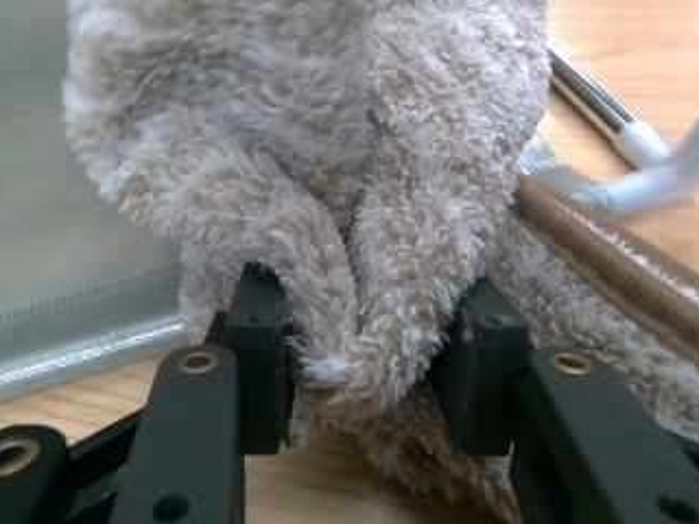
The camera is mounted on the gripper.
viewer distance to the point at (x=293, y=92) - 80 mm
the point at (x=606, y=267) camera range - 100 mm
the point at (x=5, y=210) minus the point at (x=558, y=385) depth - 87 mm
